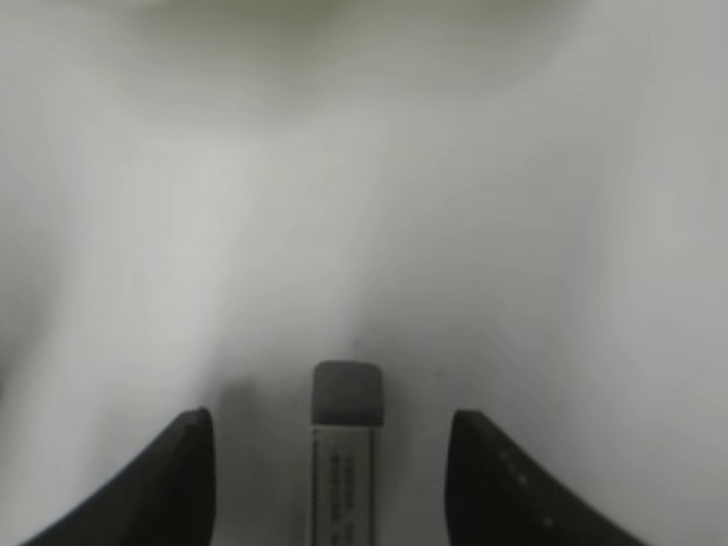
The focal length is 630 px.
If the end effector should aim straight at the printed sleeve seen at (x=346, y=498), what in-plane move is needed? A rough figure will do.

right: 0 centimetres, down: 1 centimetre

